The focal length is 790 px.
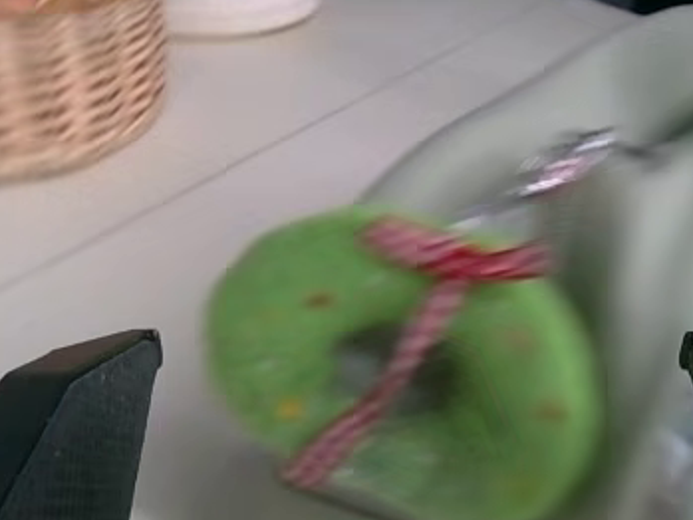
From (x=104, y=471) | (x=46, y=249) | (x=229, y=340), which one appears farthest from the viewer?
(x=46, y=249)

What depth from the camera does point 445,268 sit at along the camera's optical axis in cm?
14.1

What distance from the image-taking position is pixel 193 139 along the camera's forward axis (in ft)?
1.508

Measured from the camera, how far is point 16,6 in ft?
1.174

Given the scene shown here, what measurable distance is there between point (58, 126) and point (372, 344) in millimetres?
296

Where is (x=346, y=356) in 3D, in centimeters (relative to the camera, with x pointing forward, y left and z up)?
(15.8, 0.0, -2.0)

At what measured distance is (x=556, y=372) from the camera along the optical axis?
133mm

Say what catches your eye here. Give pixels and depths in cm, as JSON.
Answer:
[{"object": "green plush keychain", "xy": [406, 366], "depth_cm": 14.9}]

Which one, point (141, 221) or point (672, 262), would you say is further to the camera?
point (141, 221)

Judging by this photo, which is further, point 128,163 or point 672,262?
point 128,163

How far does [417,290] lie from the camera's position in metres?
0.147

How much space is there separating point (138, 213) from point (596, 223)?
0.288m

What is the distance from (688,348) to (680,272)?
0.034 meters

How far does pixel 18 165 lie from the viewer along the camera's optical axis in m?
0.394

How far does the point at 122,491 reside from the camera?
86mm

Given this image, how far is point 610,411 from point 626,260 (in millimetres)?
27

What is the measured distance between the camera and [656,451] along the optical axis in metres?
0.134

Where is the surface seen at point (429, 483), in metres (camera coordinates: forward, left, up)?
(0.149, -0.016, -0.043)
